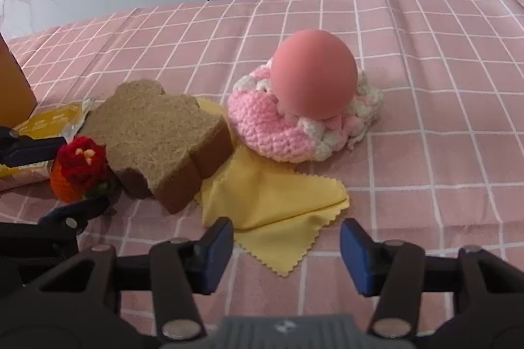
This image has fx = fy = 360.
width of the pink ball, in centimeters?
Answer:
5.1 cm
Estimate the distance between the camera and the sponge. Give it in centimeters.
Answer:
21.4 cm
